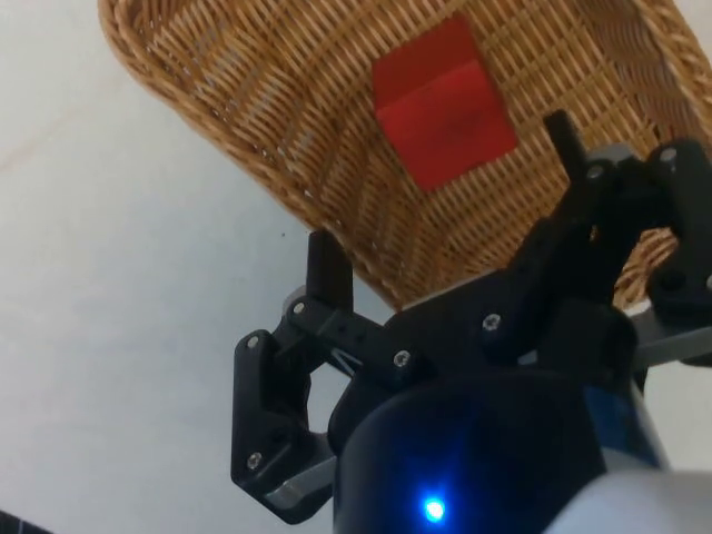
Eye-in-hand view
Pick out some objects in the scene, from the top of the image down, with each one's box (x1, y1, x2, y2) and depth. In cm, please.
- brown wicker basket: [100, 0, 712, 307]; 33.2 cm
- red cube: [373, 16, 517, 191]; 28.9 cm

